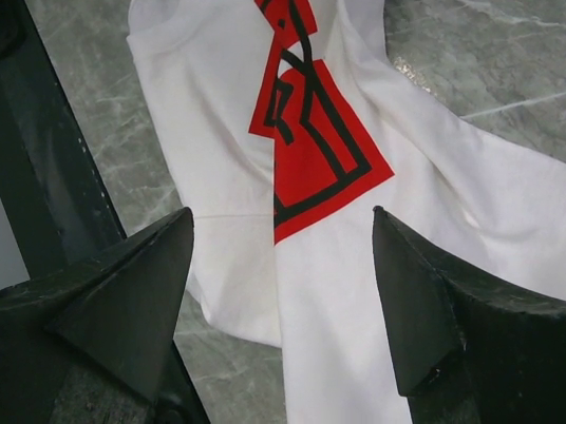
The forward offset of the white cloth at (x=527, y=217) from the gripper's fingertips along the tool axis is 0.07 m.
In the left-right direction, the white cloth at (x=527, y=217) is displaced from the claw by 0.16 m to the right.
